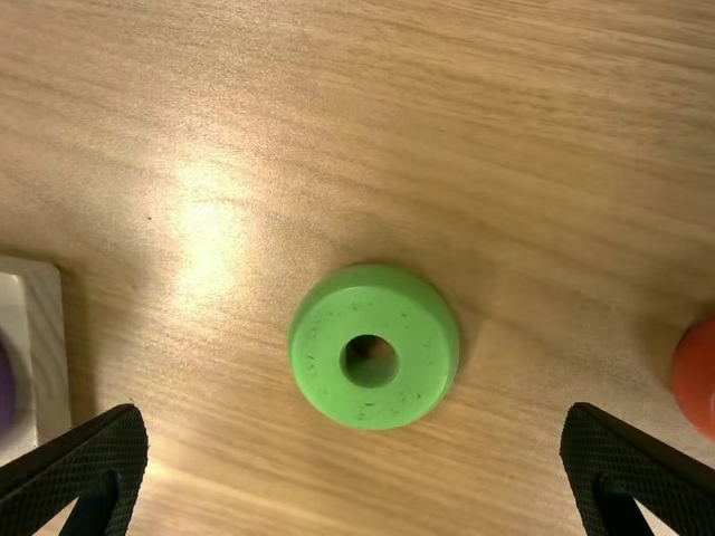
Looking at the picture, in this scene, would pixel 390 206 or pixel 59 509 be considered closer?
pixel 59 509

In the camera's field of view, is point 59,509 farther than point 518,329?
No

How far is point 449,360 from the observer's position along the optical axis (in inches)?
4.92

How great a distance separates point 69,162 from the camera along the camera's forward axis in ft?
0.48

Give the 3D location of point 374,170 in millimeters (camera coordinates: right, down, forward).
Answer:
(7, -30, 132)

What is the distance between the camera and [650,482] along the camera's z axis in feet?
0.22

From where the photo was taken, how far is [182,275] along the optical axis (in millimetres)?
151

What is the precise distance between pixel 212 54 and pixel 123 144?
0.139ft

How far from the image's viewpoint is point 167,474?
0.581ft

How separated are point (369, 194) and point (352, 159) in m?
0.01

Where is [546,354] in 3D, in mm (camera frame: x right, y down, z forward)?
(64, 28, 141)

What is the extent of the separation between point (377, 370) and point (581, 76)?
4.05 inches

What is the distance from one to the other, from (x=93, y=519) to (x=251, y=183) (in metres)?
0.10

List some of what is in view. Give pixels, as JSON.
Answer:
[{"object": "orange-red ring", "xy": [696, 375]}, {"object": "light green ring", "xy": [375, 347]}]

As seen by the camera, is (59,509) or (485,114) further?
(485,114)

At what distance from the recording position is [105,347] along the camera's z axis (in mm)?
164

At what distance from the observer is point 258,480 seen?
0.17 metres

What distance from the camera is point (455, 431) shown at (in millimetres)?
153
